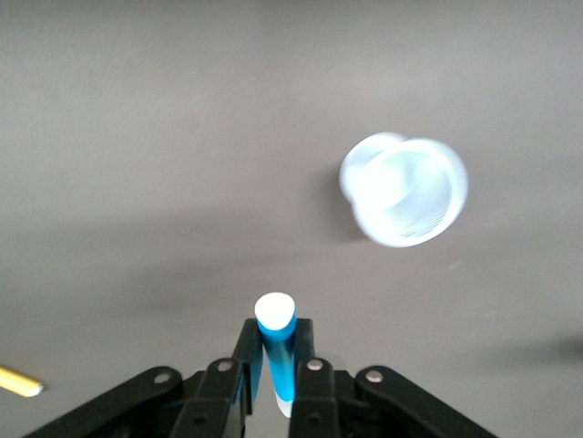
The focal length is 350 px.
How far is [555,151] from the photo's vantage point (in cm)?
38.6

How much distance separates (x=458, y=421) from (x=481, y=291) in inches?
15.43

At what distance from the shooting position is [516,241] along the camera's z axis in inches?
16.33

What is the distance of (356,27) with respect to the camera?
0.346 m

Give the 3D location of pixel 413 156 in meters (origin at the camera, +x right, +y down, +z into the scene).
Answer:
(0.119, -0.064, 0.351)

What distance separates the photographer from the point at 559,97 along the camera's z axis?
37.0 centimetres

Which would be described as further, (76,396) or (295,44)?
(76,396)

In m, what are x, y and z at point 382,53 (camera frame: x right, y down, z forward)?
(0.089, -0.168, 0.353)

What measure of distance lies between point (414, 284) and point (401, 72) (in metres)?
0.241

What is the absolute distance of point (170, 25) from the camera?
0.341 m

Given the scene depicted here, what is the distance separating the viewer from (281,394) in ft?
0.638

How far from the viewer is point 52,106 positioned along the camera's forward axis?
35.9cm

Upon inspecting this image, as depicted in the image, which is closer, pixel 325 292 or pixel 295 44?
pixel 295 44

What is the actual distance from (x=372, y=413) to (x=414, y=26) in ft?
1.186

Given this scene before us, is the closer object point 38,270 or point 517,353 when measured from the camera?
point 38,270

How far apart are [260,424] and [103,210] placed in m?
0.347

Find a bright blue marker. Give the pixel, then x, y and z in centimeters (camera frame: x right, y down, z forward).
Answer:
(275, 352), at (-0.8, 5.6, 14.9)

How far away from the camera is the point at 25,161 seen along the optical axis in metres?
0.373
